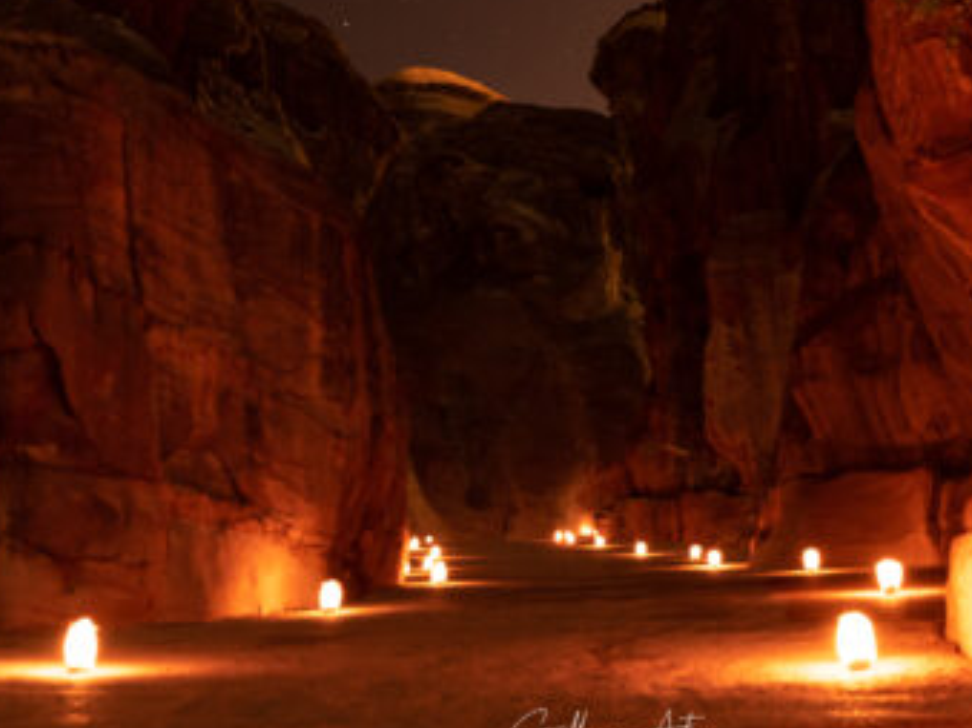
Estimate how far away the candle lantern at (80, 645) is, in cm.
909.4
